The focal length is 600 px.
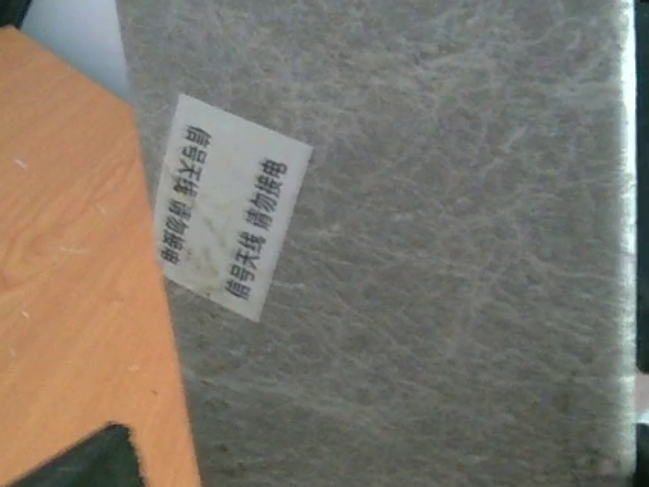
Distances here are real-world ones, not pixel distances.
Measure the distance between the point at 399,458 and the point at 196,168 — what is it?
43 millimetres

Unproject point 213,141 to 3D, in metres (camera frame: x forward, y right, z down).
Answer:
(0.073, -0.013, -0.012)

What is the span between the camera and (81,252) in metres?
0.521

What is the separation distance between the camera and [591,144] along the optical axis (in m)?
0.059

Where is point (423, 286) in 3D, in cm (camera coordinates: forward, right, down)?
(6.6, 1.1, 0.5)

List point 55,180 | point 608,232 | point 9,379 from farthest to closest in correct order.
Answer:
point 55,180
point 9,379
point 608,232

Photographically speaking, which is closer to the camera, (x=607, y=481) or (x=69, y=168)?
(x=607, y=481)

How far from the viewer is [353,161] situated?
66 mm

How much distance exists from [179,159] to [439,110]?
0.107ft

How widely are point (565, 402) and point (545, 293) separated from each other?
0.52 inches

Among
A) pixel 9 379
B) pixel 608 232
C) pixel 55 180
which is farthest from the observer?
pixel 55 180

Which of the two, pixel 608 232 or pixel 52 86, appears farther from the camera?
pixel 52 86

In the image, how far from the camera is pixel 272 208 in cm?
7.1

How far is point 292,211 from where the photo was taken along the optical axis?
2.77 inches

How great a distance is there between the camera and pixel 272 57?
68 mm

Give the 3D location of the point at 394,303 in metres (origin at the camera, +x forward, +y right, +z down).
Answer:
(0.068, 0.008, 0.007)

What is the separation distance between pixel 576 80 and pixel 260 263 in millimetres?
41

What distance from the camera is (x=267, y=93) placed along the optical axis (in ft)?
0.227

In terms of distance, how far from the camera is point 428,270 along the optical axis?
0.066 meters

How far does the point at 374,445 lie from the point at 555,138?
0.138ft

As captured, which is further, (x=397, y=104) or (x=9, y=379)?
(x=9, y=379)

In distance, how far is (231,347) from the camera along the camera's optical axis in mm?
77
